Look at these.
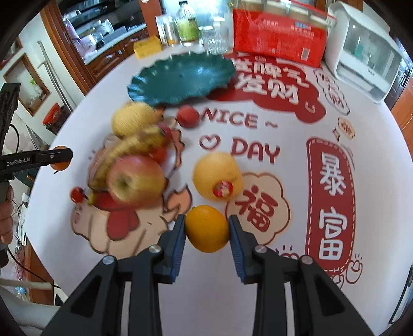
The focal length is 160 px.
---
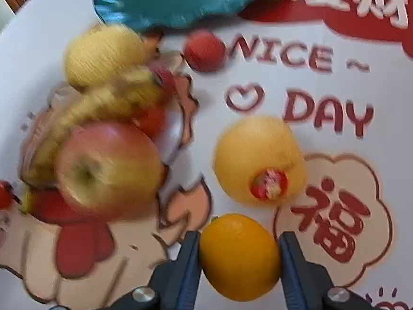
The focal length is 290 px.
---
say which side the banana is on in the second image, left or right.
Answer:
Left.
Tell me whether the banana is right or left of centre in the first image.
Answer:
Left.
